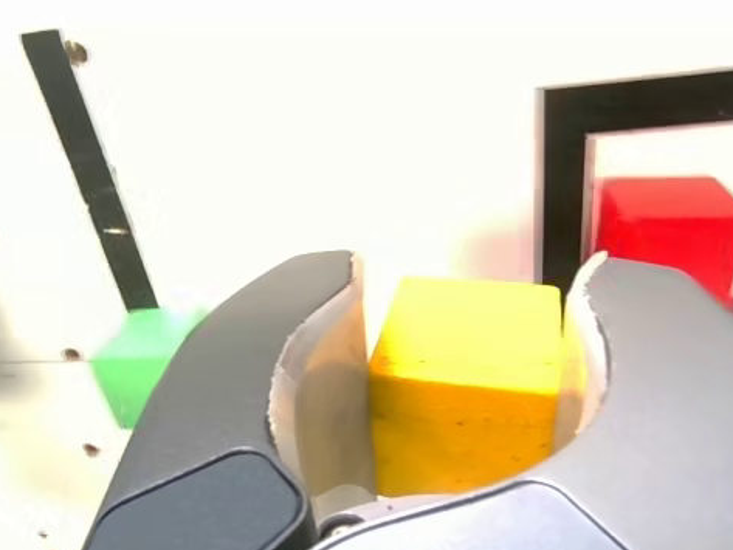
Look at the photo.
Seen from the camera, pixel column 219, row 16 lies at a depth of 0.22 m.
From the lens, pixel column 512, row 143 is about 0.22 m away.
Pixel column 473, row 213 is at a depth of 0.24 m.
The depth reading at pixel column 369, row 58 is 0.22 m.
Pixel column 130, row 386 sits 0.25 m from the camera.
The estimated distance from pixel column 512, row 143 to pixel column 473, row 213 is 0.03 m.
